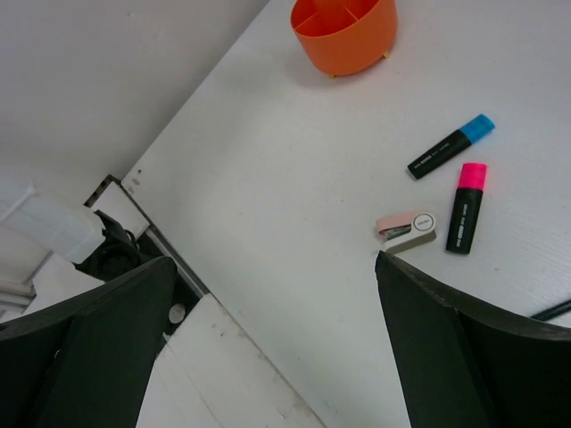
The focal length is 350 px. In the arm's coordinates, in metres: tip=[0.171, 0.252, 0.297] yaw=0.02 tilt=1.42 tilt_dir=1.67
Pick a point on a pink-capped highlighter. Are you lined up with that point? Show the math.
Pink-capped highlighter: at (473, 176)
Spot straight below the gripper: (405, 353)
Error right in the picture ≈ 0.108 m
Error up in the picture ≈ 0.175 m
Picture right, in the arm's axes = (cos(yaw), sin(yaw)) = (cos(0.02), sin(0.02)) = (1.000, 0.020)
Picture up, in the arm's axes = (-sin(yaw), cos(yaw)) = (-0.020, 1.000)
Move = error right × picture right + error up × picture up = 0.108 × (1.000, 0.020) + 0.175 × (-0.020, 1.000) = (0.104, 0.177) m
Target = tip + move = (0.171, 0.252) + (0.104, 0.177) = (0.275, 0.429) m
Length of the move = √(0.104² + 0.177²) = 0.205 m
Lined up (within 0.02 m)? 0.205 ≥ 0.02, so no
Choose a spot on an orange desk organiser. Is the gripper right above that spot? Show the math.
Orange desk organiser: at (343, 35)
Spot straight below the gripper: (405, 353)
Error right in the picture ≈ 0.005 m, after correcting for the viewing angle (in raw pixels, the point is left of the landing spot)
Error up in the picture ≈ 0.391 m
Picture right, in the arm's axes = (cos(yaw), sin(yaw)) = (cos(0.02), sin(0.02)) = (1.000, 0.020)
Picture up, in the arm's axes = (-sin(yaw), cos(yaw)) = (-0.020, 1.000)
Move = error right × picture right + error up × picture up = 0.005 × (1.000, 0.020) + 0.391 × (-0.020, 1.000) = (-0.003, 0.391) m
Target = tip + move = (0.171, 0.252) + (-0.003, 0.391) = (0.168, 0.643) m
Length of the move = √((-0.003)² + 0.391²) = 0.391 m
Lined up (within 0.02 m)? 0.391 ≥ 0.02, so no
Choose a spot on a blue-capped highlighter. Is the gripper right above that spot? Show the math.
Blue-capped highlighter: at (478, 127)
Spot straight below the gripper: (405, 353)
Error right in the picture ≈ 0.129 m
Error up in the picture ≈ 0.237 m
Picture right, in the arm's axes = (cos(yaw), sin(yaw)) = (cos(0.02), sin(0.02)) = (1.000, 0.020)
Picture up, in the arm's axes = (-sin(yaw), cos(yaw)) = (-0.020, 1.000)
Move = error right × picture right + error up × picture up = 0.129 × (1.000, 0.020) + 0.237 × (-0.020, 1.000) = (0.124, 0.240) m
Target = tip + move = (0.171, 0.252) + (0.124, 0.240) = (0.295, 0.492) m
Length of the move = √(0.124² + 0.240²) = 0.270 m
Lined up (within 0.02 m)? 0.270 ≥ 0.02, so no
